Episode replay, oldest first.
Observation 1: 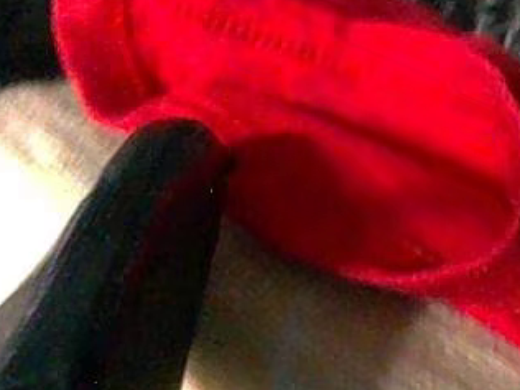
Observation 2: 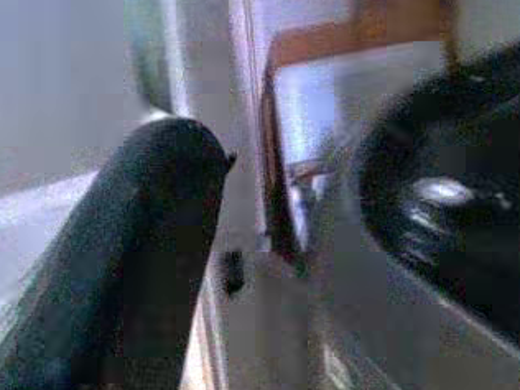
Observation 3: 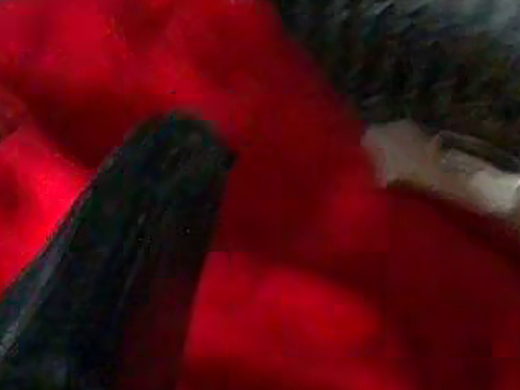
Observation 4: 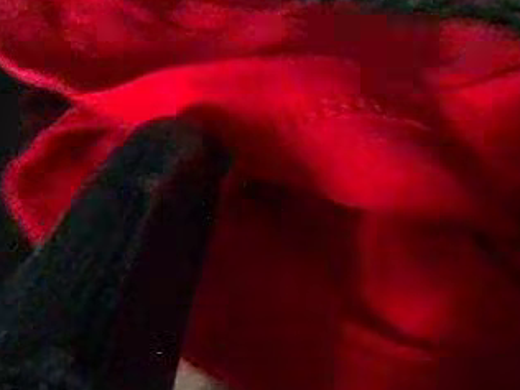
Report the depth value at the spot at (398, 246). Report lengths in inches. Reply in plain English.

Along the camera's viewing axis, the spot at (398, 246) is 3.9 in out.

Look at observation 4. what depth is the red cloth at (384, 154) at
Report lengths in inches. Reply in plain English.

The depth of the red cloth at (384, 154) is 3.8 in.

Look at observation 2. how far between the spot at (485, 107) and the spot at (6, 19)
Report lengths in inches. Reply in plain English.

The distance separating the spot at (485, 107) and the spot at (6, 19) is roughly 10.7 in.

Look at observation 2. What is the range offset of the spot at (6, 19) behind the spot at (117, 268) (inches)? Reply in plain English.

The distance from the camera to the spot at (6, 19) minus the distance to the spot at (117, 268) comes out to 9.6 in.

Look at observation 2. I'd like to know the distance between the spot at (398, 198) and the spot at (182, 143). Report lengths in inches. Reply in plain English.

Taking depth into account, the spot at (398, 198) and the spot at (182, 143) are 10.1 in apart.

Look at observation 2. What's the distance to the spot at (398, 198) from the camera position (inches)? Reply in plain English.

From the lens, the spot at (398, 198) is about 13.3 in away.

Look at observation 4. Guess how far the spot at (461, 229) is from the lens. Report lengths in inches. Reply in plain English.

The depth of the spot at (461, 229) is 3.8 in.

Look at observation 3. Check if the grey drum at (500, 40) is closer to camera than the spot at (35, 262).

no

